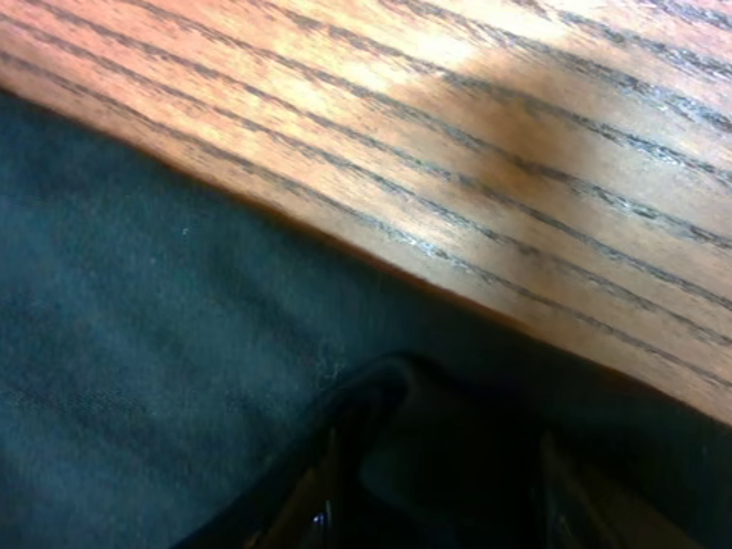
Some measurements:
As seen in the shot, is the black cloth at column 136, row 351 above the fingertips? Yes.
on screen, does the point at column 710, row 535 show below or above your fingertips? The point at column 710, row 535 appears below the fingertips in the camera image.
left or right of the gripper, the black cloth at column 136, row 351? The answer is left.
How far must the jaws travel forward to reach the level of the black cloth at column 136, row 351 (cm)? 1.9 cm.
